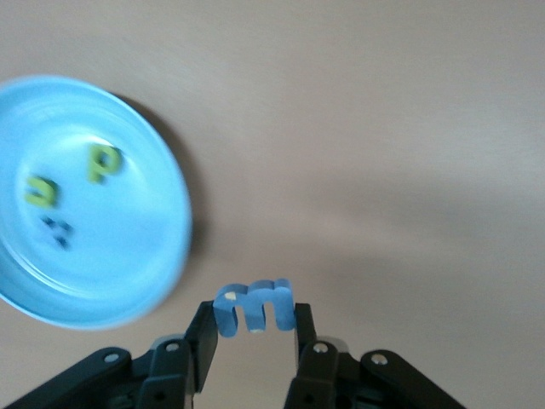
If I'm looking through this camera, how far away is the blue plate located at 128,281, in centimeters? 28.2 cm
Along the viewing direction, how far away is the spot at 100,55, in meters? 0.255 m
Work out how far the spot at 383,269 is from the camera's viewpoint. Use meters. 0.271 m
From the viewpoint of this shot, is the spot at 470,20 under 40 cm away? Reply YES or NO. YES
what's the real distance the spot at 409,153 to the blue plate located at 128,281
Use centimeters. 25.4 cm
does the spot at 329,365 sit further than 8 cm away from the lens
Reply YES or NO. YES
